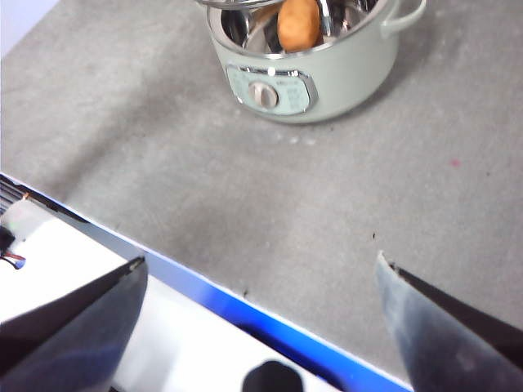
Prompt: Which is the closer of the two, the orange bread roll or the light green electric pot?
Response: The light green electric pot.

